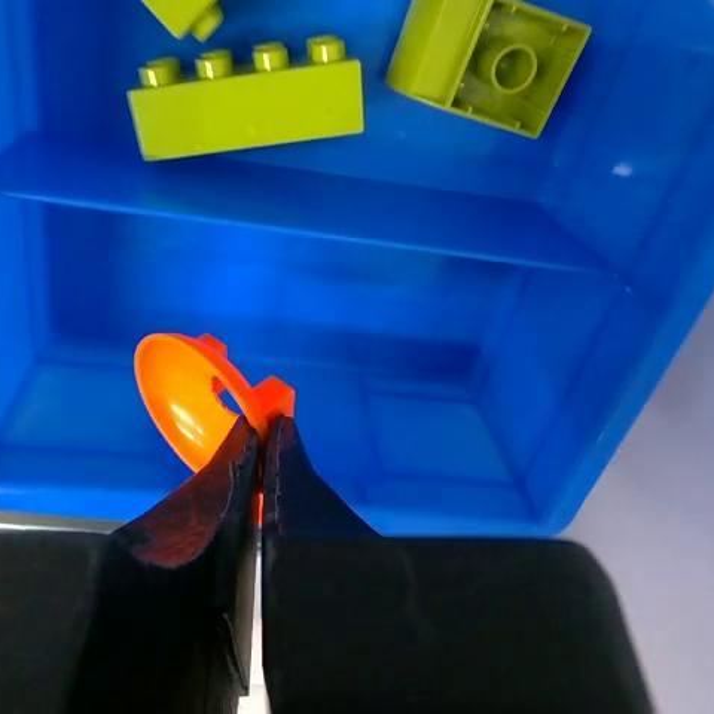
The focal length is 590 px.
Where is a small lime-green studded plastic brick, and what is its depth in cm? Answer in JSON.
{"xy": [488, 60], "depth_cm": 16.7}
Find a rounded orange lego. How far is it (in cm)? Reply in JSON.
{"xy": [183, 372], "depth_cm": 15.8}
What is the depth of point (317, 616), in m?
0.031
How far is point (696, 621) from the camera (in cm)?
22.5
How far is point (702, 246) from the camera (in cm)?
14.0
